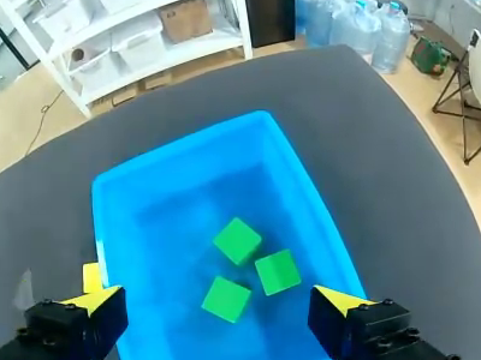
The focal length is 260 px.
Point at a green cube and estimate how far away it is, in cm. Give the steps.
Location: (225, 300)
Endpoints: (209, 291), (244, 308)
Size in the image = √((244 - 209)² + (308 - 291)²) = 39 px
Physical size ≈ 3.0 cm
Distance from the camera = focal length × physical size / size in the image = 260 × 3.0 / 39 = 20.0 cm
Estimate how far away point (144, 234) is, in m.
0.25
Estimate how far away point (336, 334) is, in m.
0.08
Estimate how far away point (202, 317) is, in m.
0.21
